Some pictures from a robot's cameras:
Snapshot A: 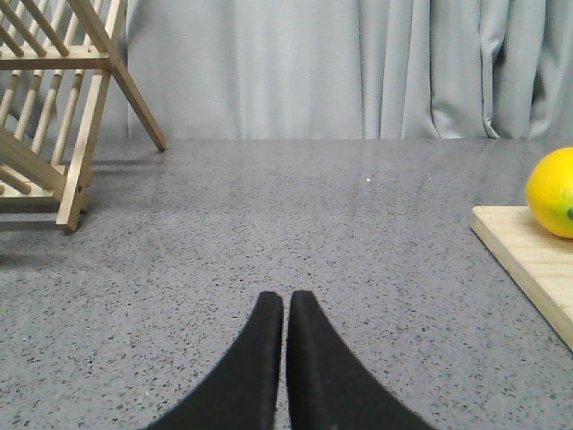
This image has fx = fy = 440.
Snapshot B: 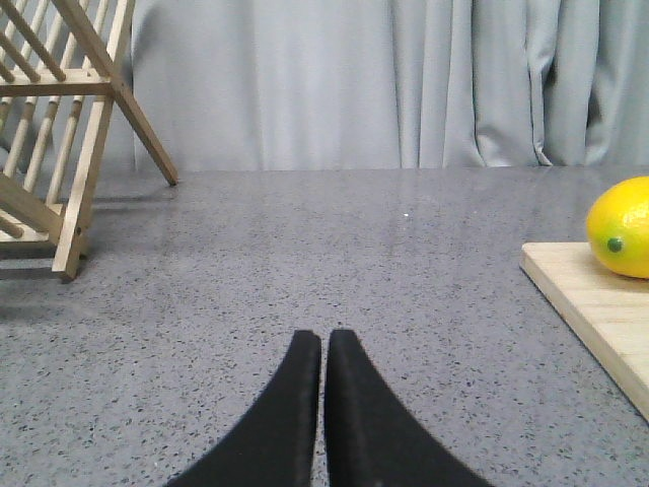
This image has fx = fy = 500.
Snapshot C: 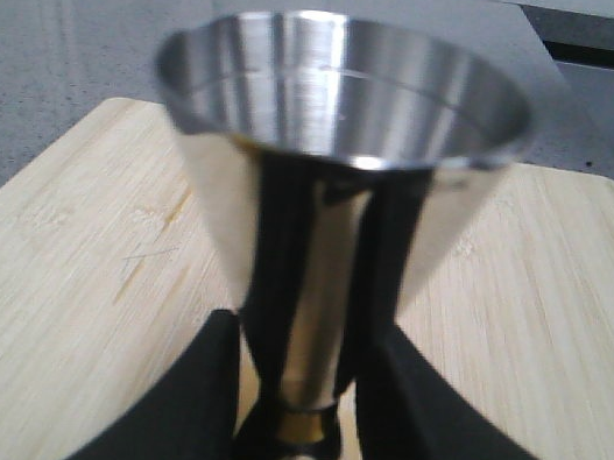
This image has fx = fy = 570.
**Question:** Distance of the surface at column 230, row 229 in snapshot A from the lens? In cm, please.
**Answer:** 39.5

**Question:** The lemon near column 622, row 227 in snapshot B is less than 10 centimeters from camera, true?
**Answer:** No.

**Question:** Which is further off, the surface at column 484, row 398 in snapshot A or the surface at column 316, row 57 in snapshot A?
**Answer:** surface at column 316, row 57 in snapshot A

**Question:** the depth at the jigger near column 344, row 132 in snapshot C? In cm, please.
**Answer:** 9.9

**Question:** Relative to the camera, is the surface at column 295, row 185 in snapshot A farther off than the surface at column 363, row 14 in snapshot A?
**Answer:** No.

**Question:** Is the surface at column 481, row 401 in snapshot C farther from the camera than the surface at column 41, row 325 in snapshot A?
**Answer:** No.

